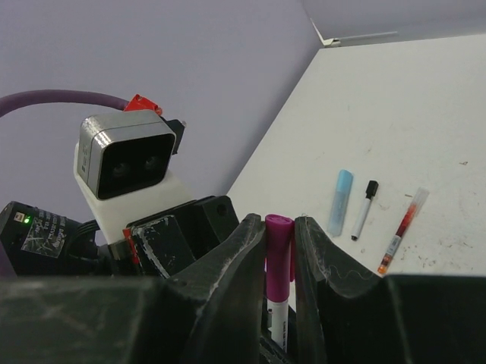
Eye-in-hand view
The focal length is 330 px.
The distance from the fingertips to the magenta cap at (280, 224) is 8 mm.
